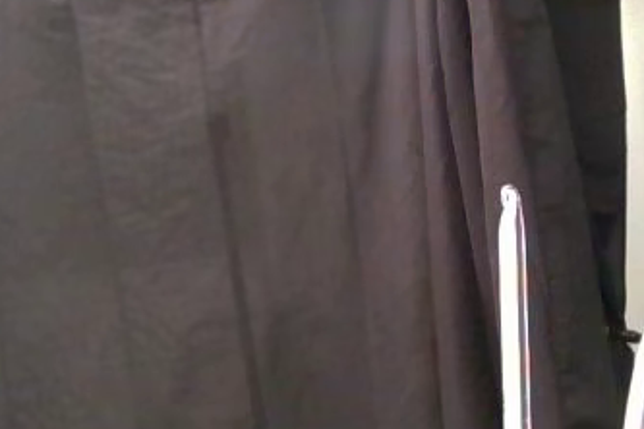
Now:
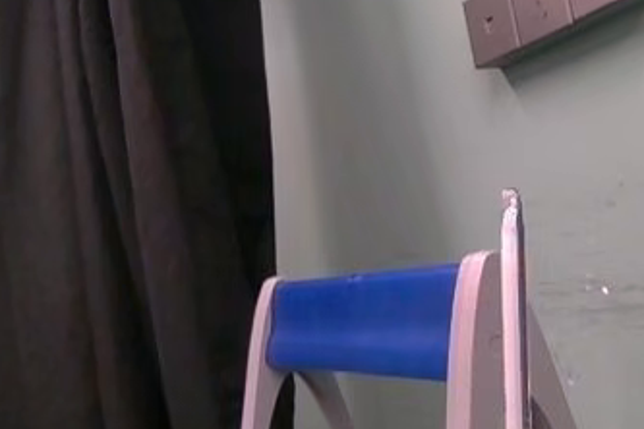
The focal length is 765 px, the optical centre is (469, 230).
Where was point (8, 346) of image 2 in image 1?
[360, 336]
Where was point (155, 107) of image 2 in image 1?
[510, 94]
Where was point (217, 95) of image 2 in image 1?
[570, 80]
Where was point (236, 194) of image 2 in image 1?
[586, 189]
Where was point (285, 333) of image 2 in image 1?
out of view
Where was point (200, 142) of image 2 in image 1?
[555, 132]
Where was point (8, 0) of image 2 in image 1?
out of view
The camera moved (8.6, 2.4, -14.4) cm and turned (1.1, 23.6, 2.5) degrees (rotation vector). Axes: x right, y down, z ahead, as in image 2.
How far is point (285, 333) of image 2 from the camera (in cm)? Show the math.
Same point in image 1: out of view, so can't triangulate
Depth ≈ 61.7 cm
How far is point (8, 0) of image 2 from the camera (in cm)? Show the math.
Same point in image 1: out of view, so can't triangulate
Depth ≈ 116.4 cm
